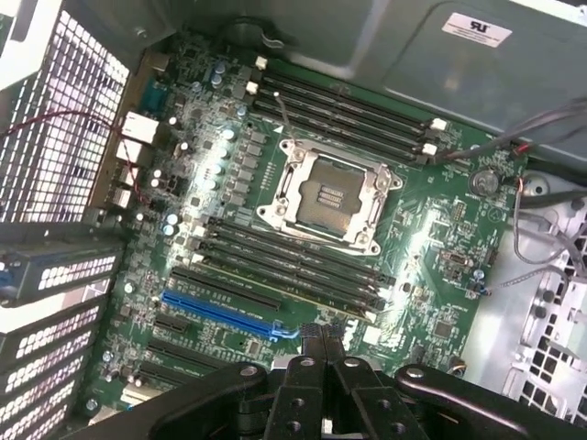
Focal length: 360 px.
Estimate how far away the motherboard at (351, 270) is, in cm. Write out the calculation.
Real size ≈ 29.5 cm
Edge pixels: (124, 213), (477, 303)
Apparent size = √((477 - 124)² + (303 - 213)²) = 364 px
Depth = focal length × real size / apparent size = 360 × 29.5 / 364 = 29.2 cm
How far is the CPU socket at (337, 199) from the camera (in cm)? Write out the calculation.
Real size ≈ 8.4 cm
Edge pixels: (280, 180), (380, 214)
Apparent size = √((380 - 280)² + (214 - 180)²) = 106 px
Depth = focal length × real size / apparent size = 360 × 8.4 / 106 = 28.5 cm
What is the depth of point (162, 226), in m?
0.290
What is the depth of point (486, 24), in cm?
17.5
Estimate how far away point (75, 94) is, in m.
0.205
